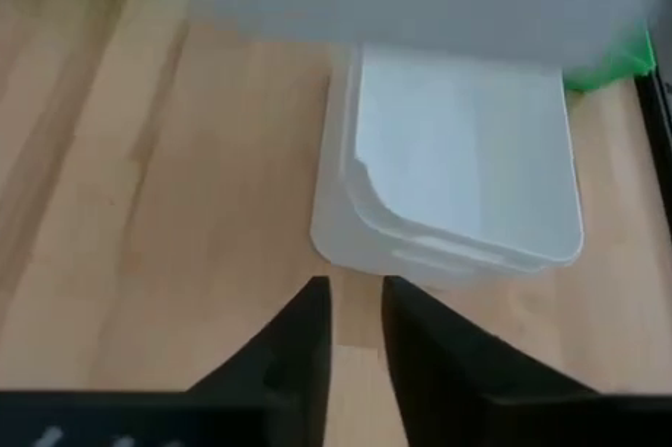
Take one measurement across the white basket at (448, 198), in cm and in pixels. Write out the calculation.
Real size ≈ 15.9 cm
Opposite edges: (320, 155), (576, 188)
Size in pixels = √((576 − 320)² + (188 − 155)²) = 258 px
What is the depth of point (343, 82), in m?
0.358
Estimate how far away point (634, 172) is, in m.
0.474
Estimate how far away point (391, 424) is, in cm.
29.3
